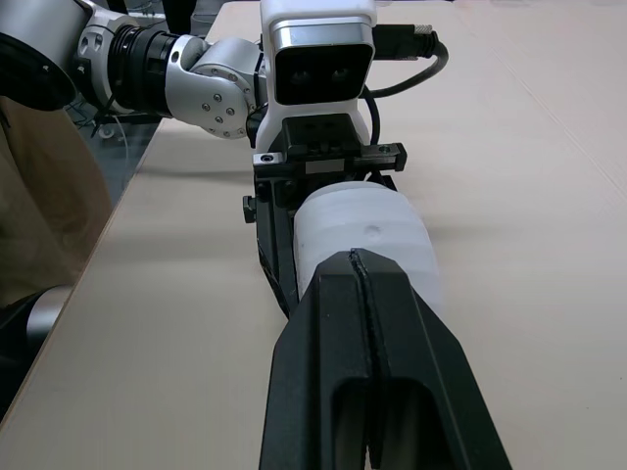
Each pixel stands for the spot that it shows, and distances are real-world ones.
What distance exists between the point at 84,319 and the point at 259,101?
6.68 inches

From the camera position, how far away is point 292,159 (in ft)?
0.577

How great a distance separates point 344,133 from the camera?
0.607 ft

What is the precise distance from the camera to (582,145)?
34.8 cm

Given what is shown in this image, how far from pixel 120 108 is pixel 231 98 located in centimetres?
9.3

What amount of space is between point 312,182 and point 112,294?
0.142 metres

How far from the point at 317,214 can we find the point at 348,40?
0.071 meters

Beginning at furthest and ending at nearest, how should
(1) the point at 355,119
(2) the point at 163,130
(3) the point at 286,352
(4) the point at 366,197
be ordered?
(2) the point at 163,130, (1) the point at 355,119, (4) the point at 366,197, (3) the point at 286,352

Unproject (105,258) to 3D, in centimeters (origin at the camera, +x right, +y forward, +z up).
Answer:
(-14.0, 25.0, -1.7)

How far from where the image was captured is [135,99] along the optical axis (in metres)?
0.268

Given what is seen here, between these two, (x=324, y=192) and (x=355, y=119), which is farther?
(x=355, y=119)

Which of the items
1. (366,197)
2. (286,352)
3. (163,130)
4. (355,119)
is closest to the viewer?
(286,352)

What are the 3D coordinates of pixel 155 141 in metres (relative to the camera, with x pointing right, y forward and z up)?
(-0.152, 0.356, 0.086)

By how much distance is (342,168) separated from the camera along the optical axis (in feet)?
0.604

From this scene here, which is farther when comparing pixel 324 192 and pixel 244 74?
pixel 244 74

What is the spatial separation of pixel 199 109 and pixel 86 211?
75.7 centimetres

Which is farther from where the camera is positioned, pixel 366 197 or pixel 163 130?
pixel 163 130

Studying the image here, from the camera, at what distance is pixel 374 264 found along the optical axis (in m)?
0.081

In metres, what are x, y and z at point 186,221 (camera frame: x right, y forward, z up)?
(-0.095, 0.278, 0.008)

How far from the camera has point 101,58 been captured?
0.253m

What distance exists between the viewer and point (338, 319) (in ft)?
0.212

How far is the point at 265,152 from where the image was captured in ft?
0.658

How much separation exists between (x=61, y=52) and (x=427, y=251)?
0.884ft
